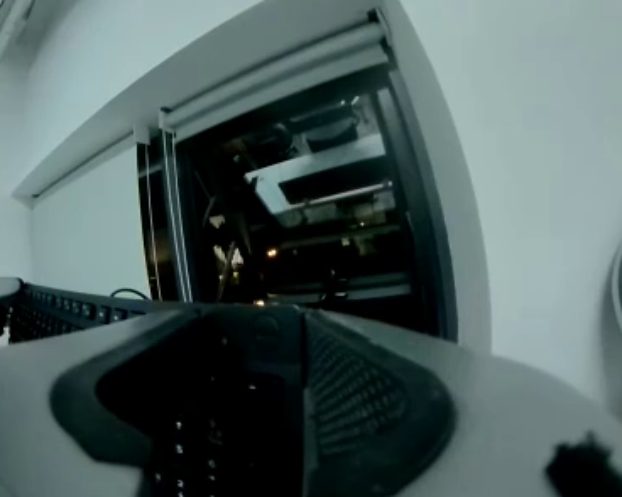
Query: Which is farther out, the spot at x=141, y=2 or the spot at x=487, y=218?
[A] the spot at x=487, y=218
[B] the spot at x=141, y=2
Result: [B] the spot at x=141, y=2
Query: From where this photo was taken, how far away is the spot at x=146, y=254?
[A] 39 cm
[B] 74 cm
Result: [B] 74 cm
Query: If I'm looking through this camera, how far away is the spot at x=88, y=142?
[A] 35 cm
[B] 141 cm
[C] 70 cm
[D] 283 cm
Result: [C] 70 cm
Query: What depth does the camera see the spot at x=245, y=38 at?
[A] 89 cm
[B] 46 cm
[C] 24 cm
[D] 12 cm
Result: [B] 46 cm
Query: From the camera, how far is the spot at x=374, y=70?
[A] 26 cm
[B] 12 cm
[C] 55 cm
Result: [C] 55 cm
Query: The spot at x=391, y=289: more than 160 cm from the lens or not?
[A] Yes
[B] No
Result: [B] No
